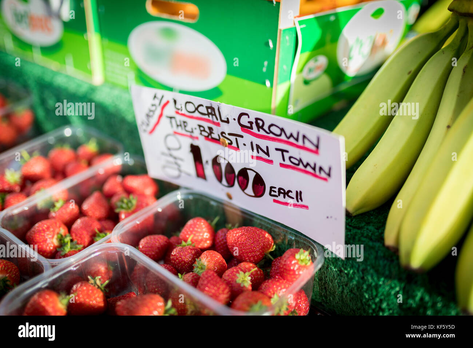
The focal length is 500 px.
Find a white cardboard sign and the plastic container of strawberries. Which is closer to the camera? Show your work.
White cardboard sign: at (246, 159), depth ≈ 40.3 cm
Plastic container of strawberries: at (226, 213), depth ≈ 45.1 cm
Compare the depths: 40.3 < 45.1
Answer: white cardboard sign
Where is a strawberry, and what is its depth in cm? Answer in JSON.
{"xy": [143, 305], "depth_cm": 34.5}
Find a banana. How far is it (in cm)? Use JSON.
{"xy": [404, 133], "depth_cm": 36.2}
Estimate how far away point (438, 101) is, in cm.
36.7
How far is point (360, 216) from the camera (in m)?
0.375
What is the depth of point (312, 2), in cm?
40.1
